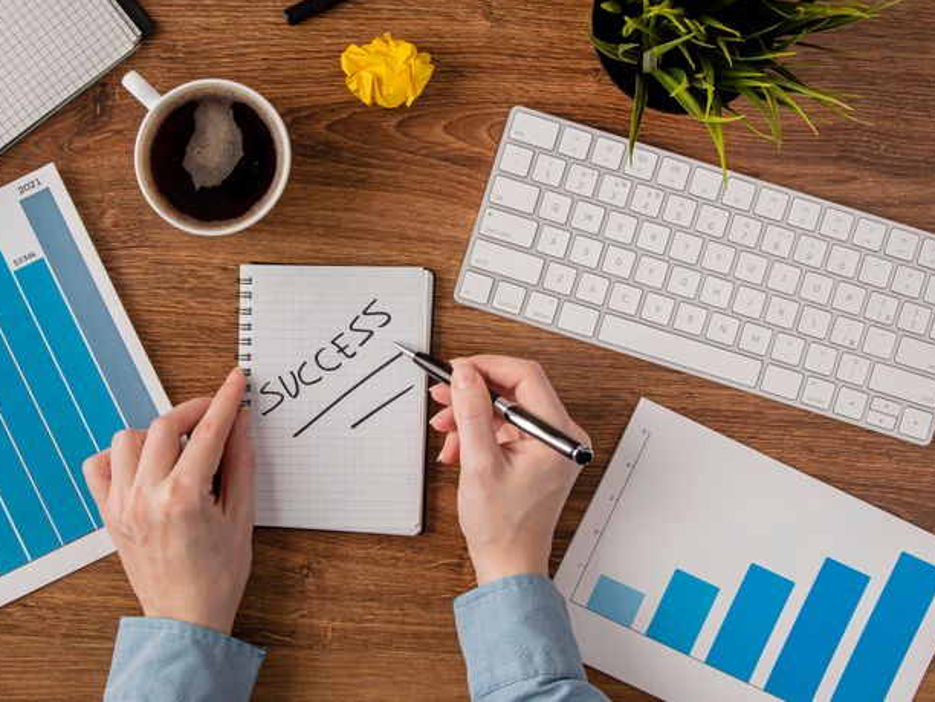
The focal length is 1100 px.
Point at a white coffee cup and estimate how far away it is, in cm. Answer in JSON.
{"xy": [173, 103], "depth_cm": 59.4}
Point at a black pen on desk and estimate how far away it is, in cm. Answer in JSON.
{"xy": [509, 412], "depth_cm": 58.8}
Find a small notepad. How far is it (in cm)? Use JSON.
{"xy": [338, 396], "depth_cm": 63.7}
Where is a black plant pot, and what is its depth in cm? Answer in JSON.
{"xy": [613, 34], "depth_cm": 60.6}
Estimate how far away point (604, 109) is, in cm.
63.6
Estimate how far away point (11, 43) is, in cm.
62.8
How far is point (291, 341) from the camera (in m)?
0.637
